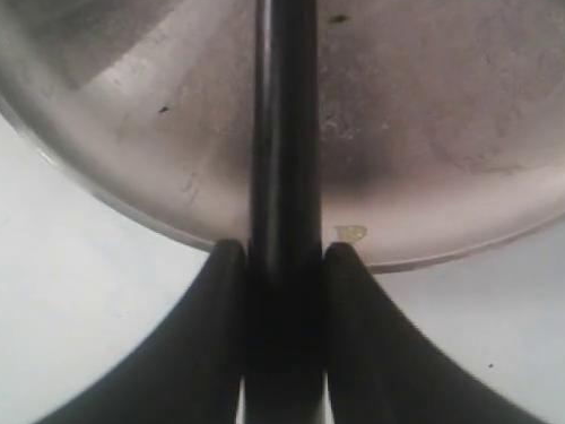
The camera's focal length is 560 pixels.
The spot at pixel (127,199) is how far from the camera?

Approx. 17.9 centimeters.

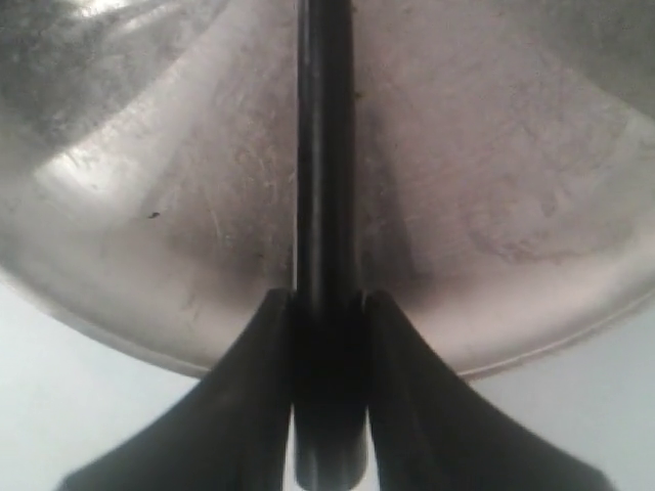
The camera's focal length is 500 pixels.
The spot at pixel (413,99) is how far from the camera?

Approx. 13.2 centimeters.

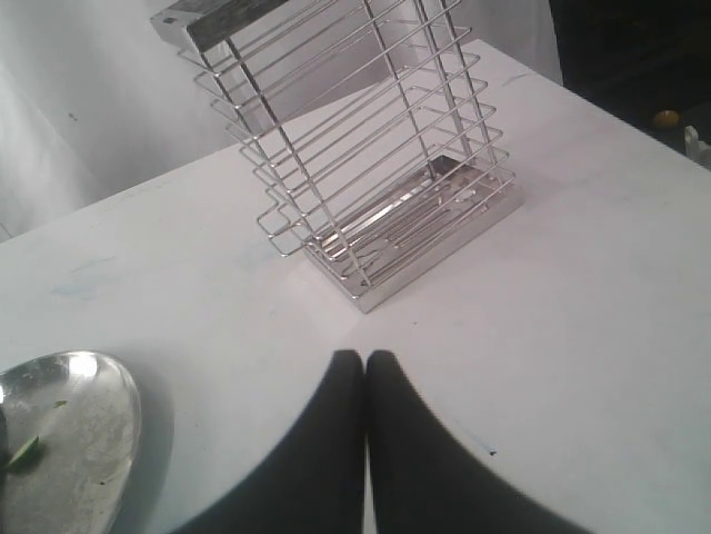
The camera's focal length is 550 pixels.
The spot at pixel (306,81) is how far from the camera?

Approx. 78.2 centimeters.

